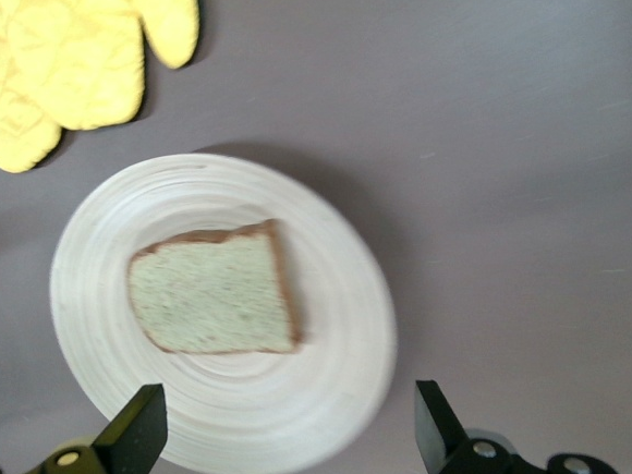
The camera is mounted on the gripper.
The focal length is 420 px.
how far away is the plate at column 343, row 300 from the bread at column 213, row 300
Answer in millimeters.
About 111 mm apart.
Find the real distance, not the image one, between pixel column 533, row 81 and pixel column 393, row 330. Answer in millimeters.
Straight line: 221 mm.
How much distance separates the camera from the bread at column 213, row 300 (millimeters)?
Depth: 357 mm.
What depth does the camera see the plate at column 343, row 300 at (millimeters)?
Looks like 339 mm.
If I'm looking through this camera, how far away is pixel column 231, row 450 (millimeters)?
Depth: 409 mm.
